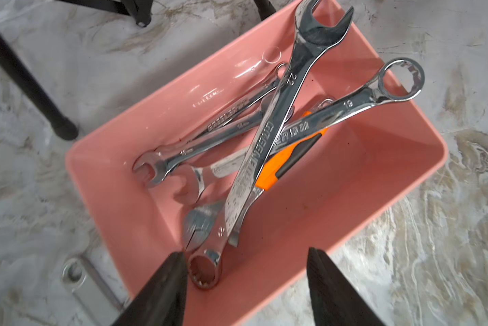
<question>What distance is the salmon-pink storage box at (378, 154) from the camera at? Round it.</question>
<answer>~9 inches</answer>
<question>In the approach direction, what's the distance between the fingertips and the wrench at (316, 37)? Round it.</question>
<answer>~5 inches</answer>
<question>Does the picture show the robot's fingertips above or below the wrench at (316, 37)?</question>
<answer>below</answer>
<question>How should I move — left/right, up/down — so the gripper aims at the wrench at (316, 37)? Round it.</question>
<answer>2 inches right, 3 inches up</answer>
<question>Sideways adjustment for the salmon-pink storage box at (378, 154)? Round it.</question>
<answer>5 inches right</answer>
